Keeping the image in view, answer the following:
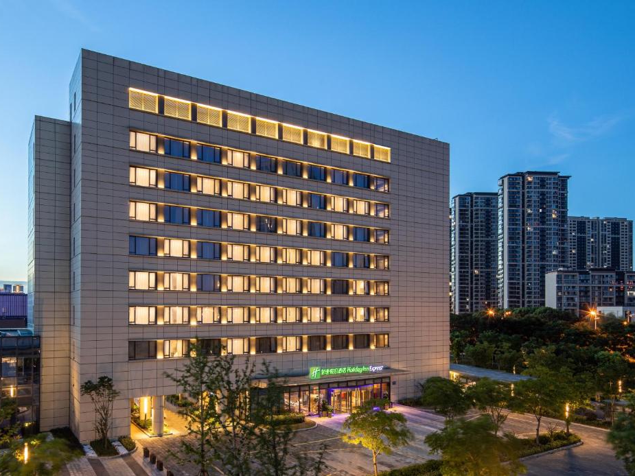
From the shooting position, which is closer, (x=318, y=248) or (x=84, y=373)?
(x=84, y=373)

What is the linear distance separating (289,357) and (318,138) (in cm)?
2671

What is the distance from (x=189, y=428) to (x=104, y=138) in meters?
34.3

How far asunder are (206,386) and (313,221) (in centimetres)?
3916

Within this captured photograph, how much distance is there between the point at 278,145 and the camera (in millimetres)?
60510

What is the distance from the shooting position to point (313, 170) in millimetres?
63381

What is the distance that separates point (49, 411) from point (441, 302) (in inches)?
1957

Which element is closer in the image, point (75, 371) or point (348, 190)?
point (75, 371)

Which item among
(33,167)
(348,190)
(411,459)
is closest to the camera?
(411,459)

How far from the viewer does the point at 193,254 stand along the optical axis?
54.5m

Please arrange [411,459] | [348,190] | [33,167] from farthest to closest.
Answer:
[348,190] > [33,167] > [411,459]

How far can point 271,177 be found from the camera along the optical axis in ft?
195

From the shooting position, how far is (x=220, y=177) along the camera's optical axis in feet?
184

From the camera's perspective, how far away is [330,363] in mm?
63052

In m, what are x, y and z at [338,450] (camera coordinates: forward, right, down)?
(45.58, 1.82, 18.76)

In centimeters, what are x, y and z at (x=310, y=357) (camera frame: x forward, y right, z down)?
(6145, -81, 1420)

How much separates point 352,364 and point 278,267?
16.0 meters

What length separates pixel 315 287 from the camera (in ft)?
206

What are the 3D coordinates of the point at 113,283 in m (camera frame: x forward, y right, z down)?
(50.08, -19.64, 4.39)

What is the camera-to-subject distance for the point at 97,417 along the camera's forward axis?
48086mm

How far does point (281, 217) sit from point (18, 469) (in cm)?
4148

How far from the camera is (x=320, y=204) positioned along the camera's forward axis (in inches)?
2504
